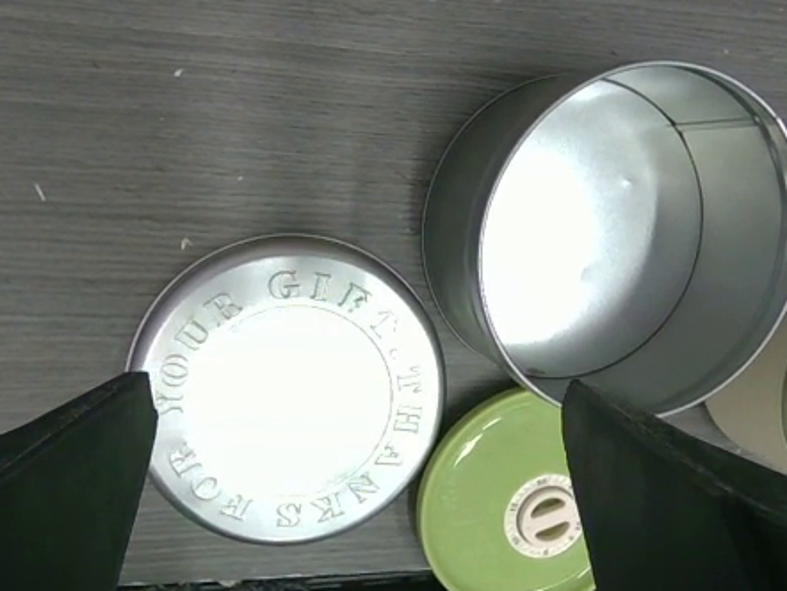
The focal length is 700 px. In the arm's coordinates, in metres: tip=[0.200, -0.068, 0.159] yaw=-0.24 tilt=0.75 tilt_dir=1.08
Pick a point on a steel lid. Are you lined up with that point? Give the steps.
Steel lid: at (289, 356)
Spot straight below the gripper: (284, 300)
Gap right in the picture ~ 0.003 m
Gap up in the picture ~ -0.023 m
Picture right, in the arm's axes = (cos(yaw), sin(yaw)) = (cos(-0.24), sin(-0.24)) = (0.971, -0.238)
Picture up, in the arm's axes = (-sin(yaw), cos(yaw)) = (0.238, 0.971)
Move = gap right * picture right + gap up * picture up = 0.003 * (0.971, -0.238) + (-0.023) * (0.238, 0.971) = (-0.003, -0.023) m
Goal = tip + move = (0.200, -0.068) + (-0.003, -0.023) = (0.197, -0.091) m
Length of the move = sqrt((-0.003)**2 + (-0.023)**2) = 0.023 m
Lined up (within 0.02 m)? 0.023 >= 0.02, so no
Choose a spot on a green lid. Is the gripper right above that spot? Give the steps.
Green lid: at (499, 522)
Spot straight below the gripper: (284, 300)
Gap right in the picture ~ 0.100 m
Gap up in the picture ~ -0.106 m
Picture right, in the arm's axes = (cos(yaw), sin(yaw)) = (cos(-0.24), sin(-0.24)) = (0.971, -0.238)
Picture up, in the arm's axes = (-sin(yaw), cos(yaw)) = (0.238, 0.971)
Move = gap right * picture right + gap up * picture up = 0.100 * (0.971, -0.238) + (-0.106) * (0.238, 0.971) = (0.072, -0.127) m
Goal = tip + move = (0.200, -0.068) + (0.072, -0.127) = (0.272, -0.195) m
Length of the move = sqrt(0.072**2 + (-0.127)**2) = 0.146 m
Lined up (within 0.02 m)? 0.146 >= 0.02, so no
